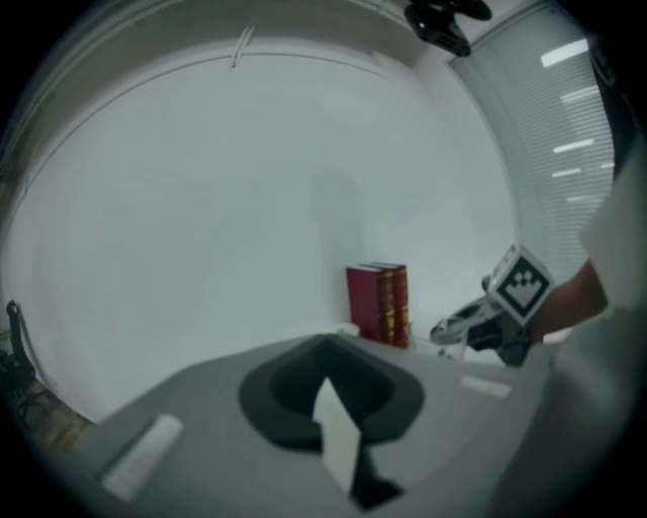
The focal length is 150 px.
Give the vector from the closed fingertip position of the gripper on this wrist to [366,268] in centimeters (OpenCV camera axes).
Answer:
(10.6, -2.7, 29.0)

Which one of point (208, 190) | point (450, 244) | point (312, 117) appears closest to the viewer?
point (208, 190)

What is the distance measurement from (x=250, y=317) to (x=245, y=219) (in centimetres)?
28.9

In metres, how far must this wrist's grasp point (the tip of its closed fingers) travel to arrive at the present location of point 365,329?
0.340

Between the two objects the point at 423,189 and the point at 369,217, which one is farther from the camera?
the point at 423,189

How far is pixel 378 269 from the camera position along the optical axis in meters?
0.353

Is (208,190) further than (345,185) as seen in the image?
No

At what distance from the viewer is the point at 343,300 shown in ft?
1.616

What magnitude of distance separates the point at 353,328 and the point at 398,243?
365 mm

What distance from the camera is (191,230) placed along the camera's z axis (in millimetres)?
360

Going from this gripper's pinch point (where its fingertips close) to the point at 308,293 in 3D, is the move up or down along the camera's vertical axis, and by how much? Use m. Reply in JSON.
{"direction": "down", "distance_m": 0.054}

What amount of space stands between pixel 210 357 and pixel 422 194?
1.043m

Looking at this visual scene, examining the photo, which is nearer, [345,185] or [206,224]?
[206,224]

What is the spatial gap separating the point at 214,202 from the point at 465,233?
4.004ft

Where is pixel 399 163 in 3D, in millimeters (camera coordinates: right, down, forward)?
(334, -422, 568)

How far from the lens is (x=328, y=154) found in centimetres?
47.6

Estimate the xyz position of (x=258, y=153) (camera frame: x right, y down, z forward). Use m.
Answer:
(-0.211, -0.340, 0.411)

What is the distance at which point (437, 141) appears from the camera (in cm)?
66.7

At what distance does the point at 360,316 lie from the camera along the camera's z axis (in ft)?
1.393

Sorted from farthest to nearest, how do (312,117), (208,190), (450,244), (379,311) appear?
1. (450,244)
2. (312,117)
3. (208,190)
4. (379,311)

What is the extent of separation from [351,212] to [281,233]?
241 mm

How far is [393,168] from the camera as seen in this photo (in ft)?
1.828

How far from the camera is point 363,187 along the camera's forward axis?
1.689ft

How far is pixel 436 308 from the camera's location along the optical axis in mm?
636

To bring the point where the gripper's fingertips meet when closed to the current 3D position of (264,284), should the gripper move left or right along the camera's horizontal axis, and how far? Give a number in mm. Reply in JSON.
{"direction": "left", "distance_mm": 181}

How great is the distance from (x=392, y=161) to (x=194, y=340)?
99.0 centimetres

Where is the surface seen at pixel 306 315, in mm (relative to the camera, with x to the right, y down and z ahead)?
(-54, 176, 459)
